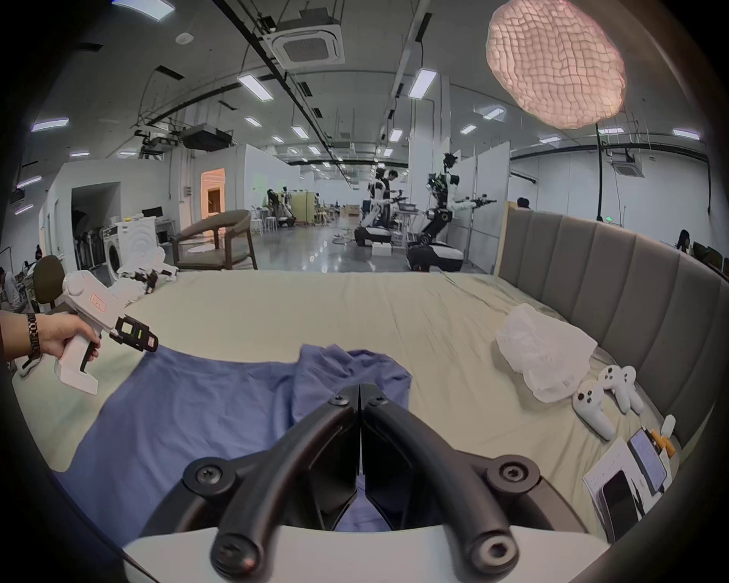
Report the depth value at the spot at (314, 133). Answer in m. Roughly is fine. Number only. 6.4
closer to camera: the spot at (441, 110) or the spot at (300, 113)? spot at (441, 110)
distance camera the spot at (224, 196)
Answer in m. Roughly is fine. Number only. 5.7
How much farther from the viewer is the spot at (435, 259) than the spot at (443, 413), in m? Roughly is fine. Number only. 2.1
